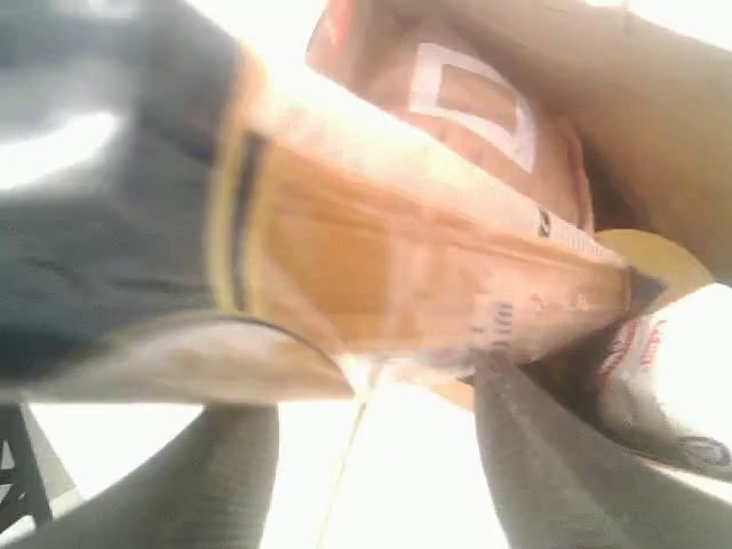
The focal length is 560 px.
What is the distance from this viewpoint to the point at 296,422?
1.390 ft

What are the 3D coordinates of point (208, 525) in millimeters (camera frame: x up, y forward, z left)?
(-37, 75, 21)

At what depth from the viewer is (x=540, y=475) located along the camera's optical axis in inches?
3.21

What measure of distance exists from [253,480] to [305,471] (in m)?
0.334

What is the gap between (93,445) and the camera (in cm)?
42.8

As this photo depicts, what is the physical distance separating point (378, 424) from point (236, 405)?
13.41 inches

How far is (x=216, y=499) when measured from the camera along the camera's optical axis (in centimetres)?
8.0

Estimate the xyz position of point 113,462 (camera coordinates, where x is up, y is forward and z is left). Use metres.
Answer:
(-0.158, 0.423, 0.186)

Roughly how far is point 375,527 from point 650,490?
1.200ft

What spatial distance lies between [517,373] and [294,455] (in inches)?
13.58

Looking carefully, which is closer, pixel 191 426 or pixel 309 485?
pixel 191 426

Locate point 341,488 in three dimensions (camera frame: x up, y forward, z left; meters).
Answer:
(-0.171, 0.405, 0.016)

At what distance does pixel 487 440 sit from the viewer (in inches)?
4.32

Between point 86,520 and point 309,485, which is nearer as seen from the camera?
point 86,520

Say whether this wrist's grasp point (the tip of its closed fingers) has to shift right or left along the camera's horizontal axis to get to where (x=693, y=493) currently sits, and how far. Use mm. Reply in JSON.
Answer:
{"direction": "right", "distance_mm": 38}

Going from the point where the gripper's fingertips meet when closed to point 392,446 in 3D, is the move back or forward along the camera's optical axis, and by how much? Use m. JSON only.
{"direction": "forward", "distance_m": 0.292}

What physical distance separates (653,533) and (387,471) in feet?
1.221

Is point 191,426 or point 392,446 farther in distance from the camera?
point 392,446

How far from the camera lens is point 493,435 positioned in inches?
4.13

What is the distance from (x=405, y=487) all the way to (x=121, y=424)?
0.716 feet

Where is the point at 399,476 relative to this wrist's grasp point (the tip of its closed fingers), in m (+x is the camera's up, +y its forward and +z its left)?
(-0.128, 0.285, -0.024)

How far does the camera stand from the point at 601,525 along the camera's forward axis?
61 mm

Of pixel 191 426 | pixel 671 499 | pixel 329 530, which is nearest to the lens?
pixel 671 499

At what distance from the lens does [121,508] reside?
0.069m

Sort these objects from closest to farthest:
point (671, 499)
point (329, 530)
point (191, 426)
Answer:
point (671, 499) → point (191, 426) → point (329, 530)

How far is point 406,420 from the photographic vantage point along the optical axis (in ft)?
1.371

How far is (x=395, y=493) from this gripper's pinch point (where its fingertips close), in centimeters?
31.4
